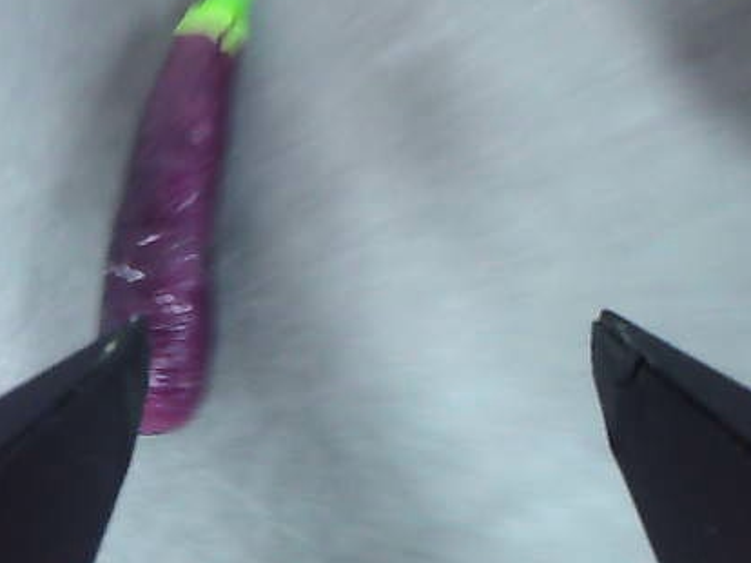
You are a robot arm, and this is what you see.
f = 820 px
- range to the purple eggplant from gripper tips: 166 mm.
